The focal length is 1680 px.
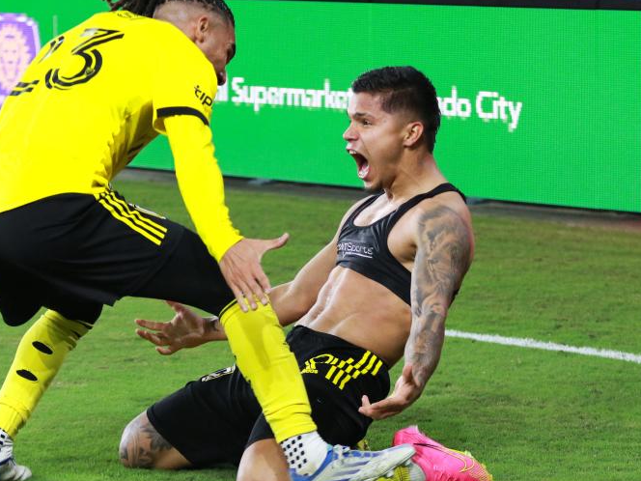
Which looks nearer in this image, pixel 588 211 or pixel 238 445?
pixel 238 445

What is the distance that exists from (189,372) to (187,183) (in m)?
2.69

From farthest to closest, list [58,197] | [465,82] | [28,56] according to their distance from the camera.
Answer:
[28,56] > [465,82] > [58,197]

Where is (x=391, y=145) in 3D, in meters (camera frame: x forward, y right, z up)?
(5.83, 0.25, 0.33)

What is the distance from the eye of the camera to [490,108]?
38.1 feet

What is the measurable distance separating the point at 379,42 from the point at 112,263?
7206 mm

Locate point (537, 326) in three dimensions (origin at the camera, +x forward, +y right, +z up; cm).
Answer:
(848, 109, -43)

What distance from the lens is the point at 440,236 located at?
5.61 m

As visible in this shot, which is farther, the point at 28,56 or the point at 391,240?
the point at 28,56

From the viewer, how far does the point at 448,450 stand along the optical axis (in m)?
5.72

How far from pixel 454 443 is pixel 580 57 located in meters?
5.39

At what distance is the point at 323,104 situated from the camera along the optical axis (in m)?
12.4

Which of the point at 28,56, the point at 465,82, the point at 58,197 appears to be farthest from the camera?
the point at 28,56

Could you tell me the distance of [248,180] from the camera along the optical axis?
13.4 m

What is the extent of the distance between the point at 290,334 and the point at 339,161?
21.0 ft

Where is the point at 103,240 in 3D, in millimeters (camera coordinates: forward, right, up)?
(5157, -667, -2)

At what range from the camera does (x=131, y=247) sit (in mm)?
5163

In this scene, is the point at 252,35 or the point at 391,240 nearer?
the point at 391,240

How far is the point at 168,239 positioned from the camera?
5185mm

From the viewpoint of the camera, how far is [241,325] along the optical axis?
5.18 metres

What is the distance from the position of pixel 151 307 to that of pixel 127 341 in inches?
33.3

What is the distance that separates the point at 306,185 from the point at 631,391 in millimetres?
6271

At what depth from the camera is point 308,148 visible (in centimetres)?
1258
